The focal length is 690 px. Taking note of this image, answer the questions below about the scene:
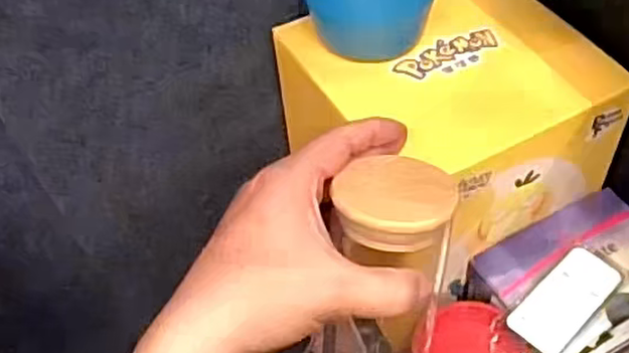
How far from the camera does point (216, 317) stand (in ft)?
1.006

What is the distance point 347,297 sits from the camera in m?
0.319

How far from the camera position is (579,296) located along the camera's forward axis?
0.453 m

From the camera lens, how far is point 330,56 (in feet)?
1.566

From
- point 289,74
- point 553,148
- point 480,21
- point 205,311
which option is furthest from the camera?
point 289,74

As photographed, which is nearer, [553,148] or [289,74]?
[553,148]

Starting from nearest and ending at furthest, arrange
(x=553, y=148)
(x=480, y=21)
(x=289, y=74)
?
1. (x=553, y=148)
2. (x=480, y=21)
3. (x=289, y=74)

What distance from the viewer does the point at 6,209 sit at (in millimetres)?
497

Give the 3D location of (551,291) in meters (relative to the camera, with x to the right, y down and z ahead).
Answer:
(0.160, 0.077, 0.456)

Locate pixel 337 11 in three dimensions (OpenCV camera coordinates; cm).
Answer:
(1.6, -10.7, 45.0)

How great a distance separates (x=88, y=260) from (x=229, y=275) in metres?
0.281

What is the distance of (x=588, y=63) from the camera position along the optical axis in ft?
1.488

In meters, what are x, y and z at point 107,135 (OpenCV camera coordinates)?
(-0.150, -0.030, 0.514)

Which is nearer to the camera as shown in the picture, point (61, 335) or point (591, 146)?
point (591, 146)

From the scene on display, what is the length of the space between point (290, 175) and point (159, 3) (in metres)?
0.188

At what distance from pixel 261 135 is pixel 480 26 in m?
0.199

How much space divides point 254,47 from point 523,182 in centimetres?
21.8

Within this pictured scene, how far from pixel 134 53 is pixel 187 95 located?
58 mm

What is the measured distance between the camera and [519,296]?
0.463m

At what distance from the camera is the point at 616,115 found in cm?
45.3

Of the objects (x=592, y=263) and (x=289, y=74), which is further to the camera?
(x=289, y=74)

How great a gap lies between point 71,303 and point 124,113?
0.161 m

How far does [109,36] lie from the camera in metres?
0.457
